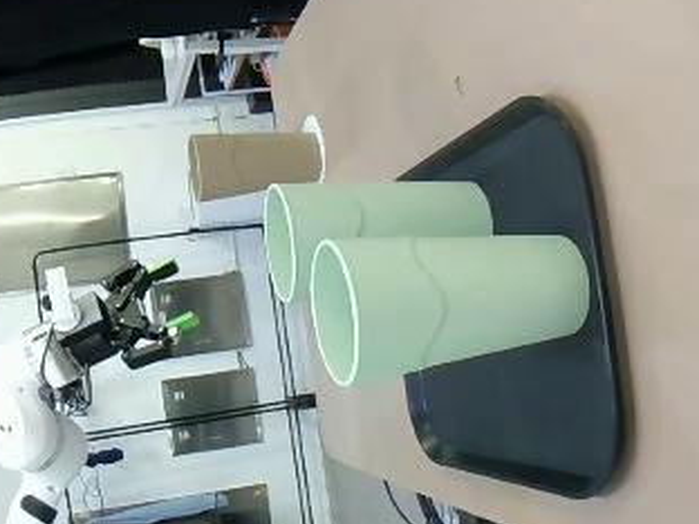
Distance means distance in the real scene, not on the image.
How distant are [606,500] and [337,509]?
12.107 feet

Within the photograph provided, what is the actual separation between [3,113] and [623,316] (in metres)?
4.371

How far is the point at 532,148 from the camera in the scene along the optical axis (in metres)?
0.539

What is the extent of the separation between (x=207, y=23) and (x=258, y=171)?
5.295 ft

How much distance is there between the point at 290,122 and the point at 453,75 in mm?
515

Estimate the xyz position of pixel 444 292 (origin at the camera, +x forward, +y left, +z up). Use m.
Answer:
(0.453, -0.053, -0.016)

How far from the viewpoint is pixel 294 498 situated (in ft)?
13.281

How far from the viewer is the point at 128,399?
3932mm

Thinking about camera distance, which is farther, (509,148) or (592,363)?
(509,148)

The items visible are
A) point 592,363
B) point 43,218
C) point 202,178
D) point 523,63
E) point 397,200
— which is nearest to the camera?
point 592,363

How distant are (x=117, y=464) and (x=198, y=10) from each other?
2415 millimetres

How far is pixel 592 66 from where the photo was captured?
47.0 cm

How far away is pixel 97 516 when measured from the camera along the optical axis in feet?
12.317

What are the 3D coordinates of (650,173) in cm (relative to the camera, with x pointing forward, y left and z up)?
(43.2, -16.7, 5.2)

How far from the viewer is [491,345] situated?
1.585 feet

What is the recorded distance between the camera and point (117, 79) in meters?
4.455

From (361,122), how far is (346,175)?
81mm

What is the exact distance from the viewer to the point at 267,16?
8.315ft

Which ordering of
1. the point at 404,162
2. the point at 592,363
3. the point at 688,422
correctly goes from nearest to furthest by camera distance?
the point at 688,422 → the point at 592,363 → the point at 404,162

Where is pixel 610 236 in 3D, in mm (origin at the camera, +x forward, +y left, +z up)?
(473, -156, 18)

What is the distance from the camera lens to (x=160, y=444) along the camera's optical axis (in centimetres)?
392.6

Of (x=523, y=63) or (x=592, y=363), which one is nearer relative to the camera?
(x=592, y=363)

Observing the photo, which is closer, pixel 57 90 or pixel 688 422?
pixel 688 422
